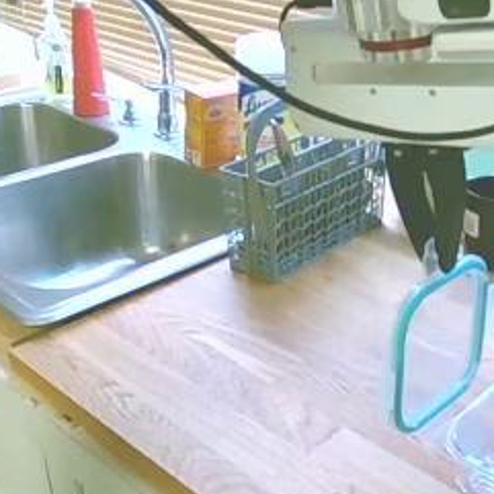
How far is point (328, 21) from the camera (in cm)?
52.5
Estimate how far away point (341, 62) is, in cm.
52.9
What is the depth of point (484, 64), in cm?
46.7
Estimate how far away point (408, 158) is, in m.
0.54
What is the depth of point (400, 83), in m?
0.51
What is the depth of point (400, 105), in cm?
51.4
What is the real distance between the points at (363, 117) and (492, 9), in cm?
13.0
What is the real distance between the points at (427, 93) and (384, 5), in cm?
6.4
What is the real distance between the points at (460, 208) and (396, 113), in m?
0.08
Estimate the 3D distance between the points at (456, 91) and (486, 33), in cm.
4.7
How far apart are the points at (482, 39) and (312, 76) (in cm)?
13.7
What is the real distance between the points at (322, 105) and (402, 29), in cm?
9.6
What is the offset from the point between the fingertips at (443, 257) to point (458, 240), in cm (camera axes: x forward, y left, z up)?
-1.1, -0.9, 1.1
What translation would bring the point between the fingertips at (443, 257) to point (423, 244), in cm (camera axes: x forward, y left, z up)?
-0.9, 1.6, 0.8
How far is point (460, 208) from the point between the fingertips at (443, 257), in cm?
4.2
